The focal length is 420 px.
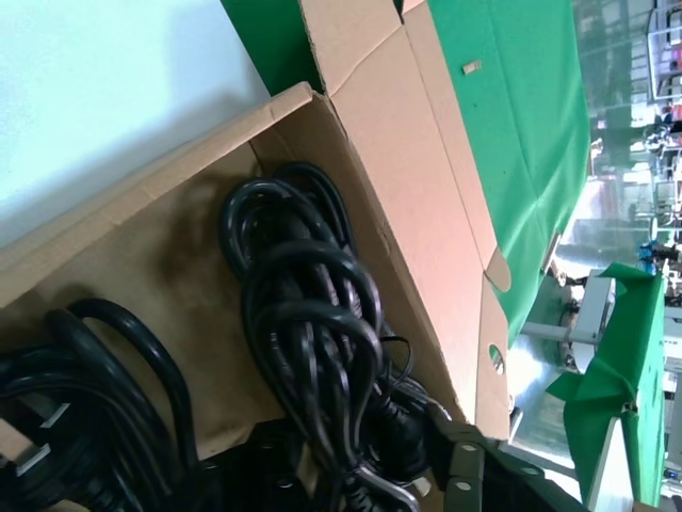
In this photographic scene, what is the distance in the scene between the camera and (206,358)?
188 mm

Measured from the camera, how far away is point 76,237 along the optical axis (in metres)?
0.10

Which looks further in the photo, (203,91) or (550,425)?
(550,425)

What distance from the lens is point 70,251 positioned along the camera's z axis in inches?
4.08

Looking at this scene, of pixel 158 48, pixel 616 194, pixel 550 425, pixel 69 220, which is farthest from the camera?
pixel 616 194

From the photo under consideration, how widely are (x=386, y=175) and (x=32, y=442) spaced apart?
0.577ft

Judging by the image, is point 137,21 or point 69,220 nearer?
point 69,220

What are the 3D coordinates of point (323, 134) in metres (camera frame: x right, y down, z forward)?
(-0.008, -0.052, 0.177)

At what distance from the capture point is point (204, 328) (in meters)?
0.19

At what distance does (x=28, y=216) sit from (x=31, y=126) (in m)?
0.03

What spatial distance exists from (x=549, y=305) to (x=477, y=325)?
2.84 meters

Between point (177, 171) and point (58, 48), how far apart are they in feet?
0.24

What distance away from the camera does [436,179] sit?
329mm

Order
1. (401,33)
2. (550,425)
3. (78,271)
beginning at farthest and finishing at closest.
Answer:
(550,425) → (401,33) → (78,271)

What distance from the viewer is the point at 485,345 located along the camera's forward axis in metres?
0.34

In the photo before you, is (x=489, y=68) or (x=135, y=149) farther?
(x=489, y=68)

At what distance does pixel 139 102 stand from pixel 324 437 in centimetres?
14.4

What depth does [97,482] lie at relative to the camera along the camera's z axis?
13.3cm

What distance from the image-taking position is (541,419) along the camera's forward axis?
2.85 m

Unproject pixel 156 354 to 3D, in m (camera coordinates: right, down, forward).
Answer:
(-0.067, 0.034, 0.148)

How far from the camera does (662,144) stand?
5.40 metres

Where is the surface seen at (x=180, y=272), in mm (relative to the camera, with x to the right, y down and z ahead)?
(-70, 6, 178)

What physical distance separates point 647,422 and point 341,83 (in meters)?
1.76
